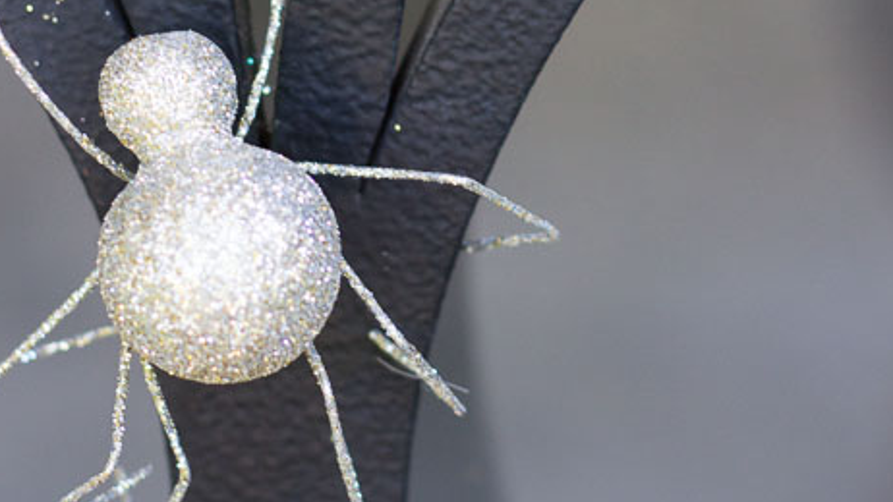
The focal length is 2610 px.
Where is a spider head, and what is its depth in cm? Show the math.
Location: (167, 91)
Edges: (103, 107), (234, 74)
Span in the image = √((234 − 103)² + (107 − 74)²) = 135 px
Real span ≈ 2.0 cm
Distance from the camera = focal length × real span ÷ span in the image = 2610 × 2.0 ÷ 135 = 38.7 cm
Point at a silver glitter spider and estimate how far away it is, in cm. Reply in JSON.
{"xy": [207, 242], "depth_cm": 37.6}
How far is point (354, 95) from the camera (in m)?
0.415
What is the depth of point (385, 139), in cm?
41.7
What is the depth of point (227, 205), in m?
0.379
